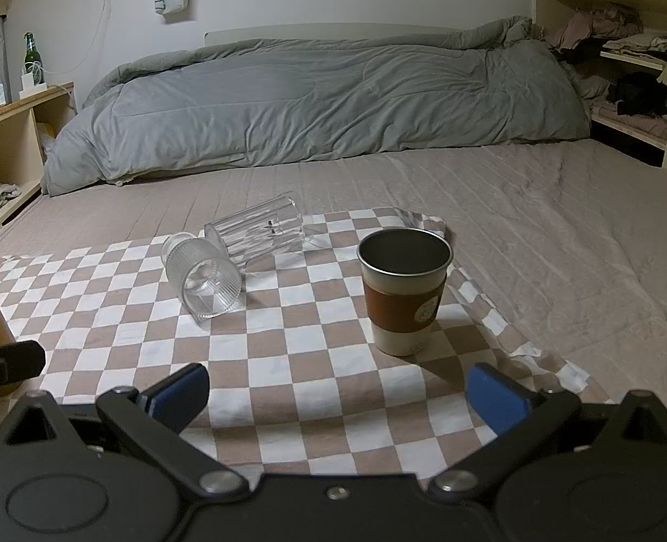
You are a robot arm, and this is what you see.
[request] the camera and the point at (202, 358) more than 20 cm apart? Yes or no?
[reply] Yes
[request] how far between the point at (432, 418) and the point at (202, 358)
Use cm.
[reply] Approx. 23.1 cm
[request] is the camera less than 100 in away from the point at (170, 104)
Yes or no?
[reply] Yes
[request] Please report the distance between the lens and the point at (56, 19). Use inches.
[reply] Approx. 40.8 in
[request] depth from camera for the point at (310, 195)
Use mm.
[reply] Approx. 913 mm
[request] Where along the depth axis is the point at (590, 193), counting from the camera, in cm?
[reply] Approx. 84.8 cm
